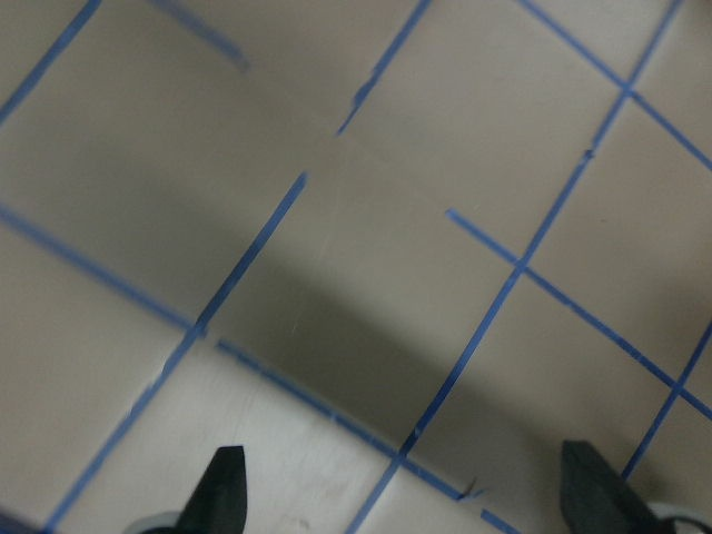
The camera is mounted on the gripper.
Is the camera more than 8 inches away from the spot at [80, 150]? Yes
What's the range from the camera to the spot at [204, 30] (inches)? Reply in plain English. 19 inches from the camera.
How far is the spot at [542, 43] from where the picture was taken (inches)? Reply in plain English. About 22 inches.
